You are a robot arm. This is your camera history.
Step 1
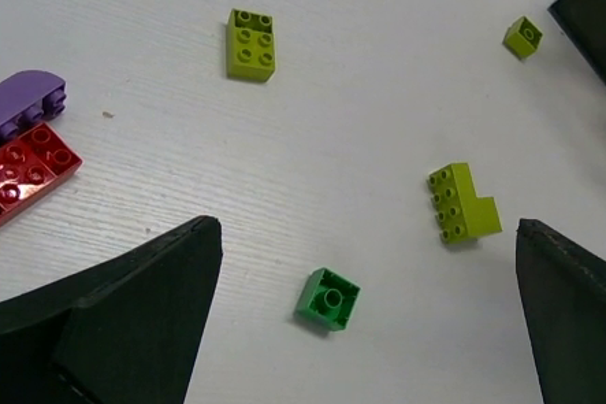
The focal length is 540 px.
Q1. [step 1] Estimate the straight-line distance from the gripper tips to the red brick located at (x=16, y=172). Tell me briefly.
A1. The fingertips are 245 millimetres from the red brick located at (x=16, y=172).

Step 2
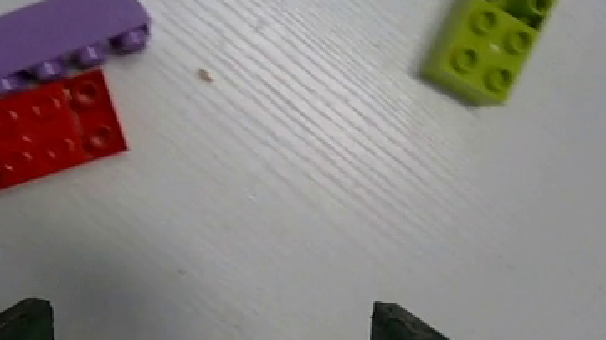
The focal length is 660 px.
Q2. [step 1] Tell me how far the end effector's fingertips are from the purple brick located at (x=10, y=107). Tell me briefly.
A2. 249 millimetres, roughly.

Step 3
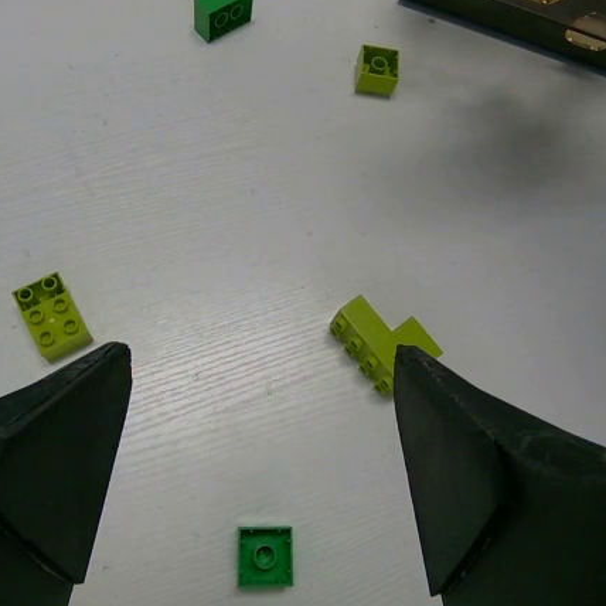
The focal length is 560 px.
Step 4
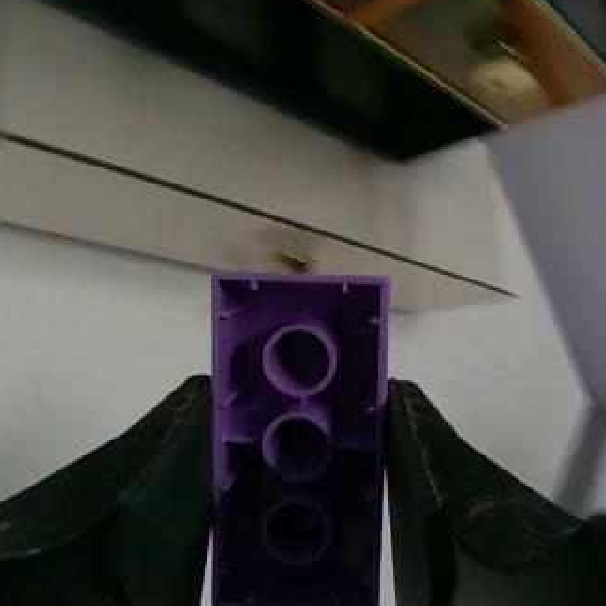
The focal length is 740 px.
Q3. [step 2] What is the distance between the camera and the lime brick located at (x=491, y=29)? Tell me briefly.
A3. Depth: 252 millimetres.

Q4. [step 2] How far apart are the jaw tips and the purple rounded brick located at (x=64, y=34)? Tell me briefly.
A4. I'd put it at 126 millimetres.

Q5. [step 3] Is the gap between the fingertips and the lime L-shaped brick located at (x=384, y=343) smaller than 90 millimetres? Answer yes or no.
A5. No

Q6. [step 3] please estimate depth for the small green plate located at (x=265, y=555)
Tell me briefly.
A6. The camera is 320 millimetres from the small green plate located at (x=265, y=555).

